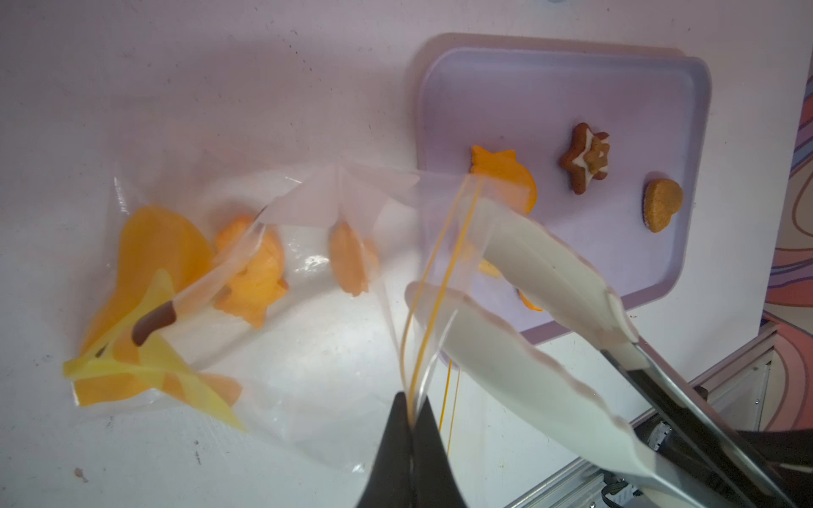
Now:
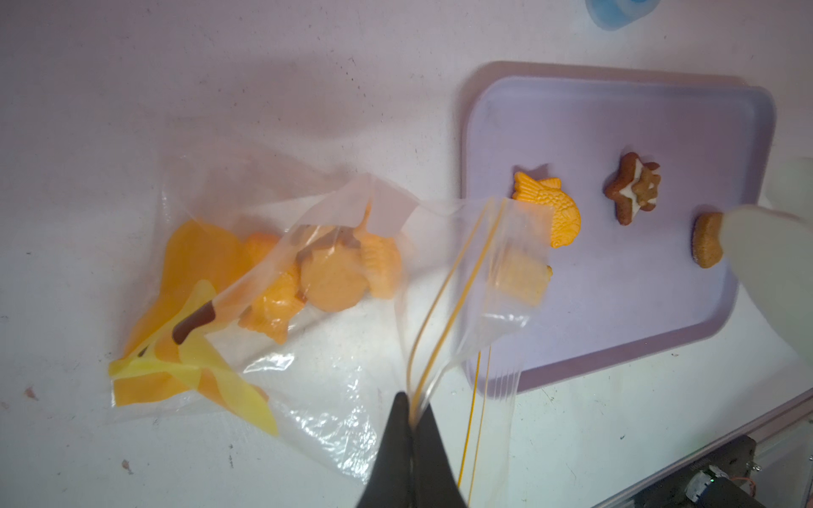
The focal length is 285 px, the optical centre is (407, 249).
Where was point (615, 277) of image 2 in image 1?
[574, 245]
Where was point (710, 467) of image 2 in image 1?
[670, 418]
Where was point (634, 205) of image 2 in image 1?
[587, 174]
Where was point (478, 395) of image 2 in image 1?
[453, 370]
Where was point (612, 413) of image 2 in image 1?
[579, 375]
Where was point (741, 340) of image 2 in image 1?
[692, 298]
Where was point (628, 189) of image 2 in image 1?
[580, 159]
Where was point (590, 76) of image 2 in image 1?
[538, 48]
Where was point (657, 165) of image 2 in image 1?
[606, 135]
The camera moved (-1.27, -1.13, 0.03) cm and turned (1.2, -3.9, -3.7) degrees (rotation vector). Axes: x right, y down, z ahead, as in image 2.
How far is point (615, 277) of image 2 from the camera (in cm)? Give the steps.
In image 1: (574, 245)
Lens distortion: small
With the camera's turn undone = (574, 245) rotated by (-1.2, 3.9, 3.7) degrees = (601, 263)
Parallax in x = 601 - 615 = -14 px
Pixels from centre = 601 - 407 = 194 px
Depth = (focal length * move right - pixels from centre * move ahead) / parallax = (285 * (-1.27) - 194 * 0.03) / (-14) = (-361.95 - 5.82) / (-14) = -367.77 / (-14) = 26.3 cm
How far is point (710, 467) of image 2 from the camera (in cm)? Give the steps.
In image 1: (670, 418)
Lens distortion: small, but non-square pixels can throw off triangulation
Depth: about 35.4 cm
